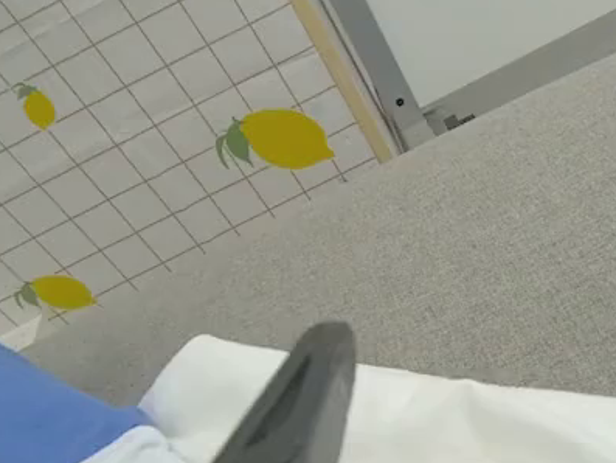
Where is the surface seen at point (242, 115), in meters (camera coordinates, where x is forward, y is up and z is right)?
(0.896, 0.127, -0.068)

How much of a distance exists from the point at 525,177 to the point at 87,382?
223 millimetres

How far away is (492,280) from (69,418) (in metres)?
0.16

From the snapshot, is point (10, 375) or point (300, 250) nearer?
point (10, 375)

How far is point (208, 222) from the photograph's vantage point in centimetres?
96.4

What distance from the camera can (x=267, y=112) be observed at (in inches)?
35.26

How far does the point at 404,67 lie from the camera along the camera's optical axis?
106.5 cm

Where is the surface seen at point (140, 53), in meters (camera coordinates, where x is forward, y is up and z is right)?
(0.857, 0.182, -0.167)

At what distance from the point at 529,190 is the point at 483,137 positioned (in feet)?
0.24

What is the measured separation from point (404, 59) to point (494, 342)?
841mm

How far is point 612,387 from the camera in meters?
0.23

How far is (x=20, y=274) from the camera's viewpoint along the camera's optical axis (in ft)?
3.24

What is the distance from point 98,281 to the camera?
3.276 feet

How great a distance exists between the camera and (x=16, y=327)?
3.347 feet

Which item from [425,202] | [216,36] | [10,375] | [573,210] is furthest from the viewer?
[216,36]

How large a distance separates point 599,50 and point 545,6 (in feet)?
0.37

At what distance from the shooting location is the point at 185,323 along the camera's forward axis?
374mm

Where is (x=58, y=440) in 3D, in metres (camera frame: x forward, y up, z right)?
(0.255, -0.065, -0.076)

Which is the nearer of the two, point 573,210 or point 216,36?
point 573,210

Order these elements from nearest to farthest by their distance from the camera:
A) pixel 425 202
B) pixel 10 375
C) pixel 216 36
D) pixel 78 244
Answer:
pixel 10 375 < pixel 425 202 < pixel 216 36 < pixel 78 244

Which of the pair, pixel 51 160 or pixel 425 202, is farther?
pixel 51 160

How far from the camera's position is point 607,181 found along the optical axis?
314 mm
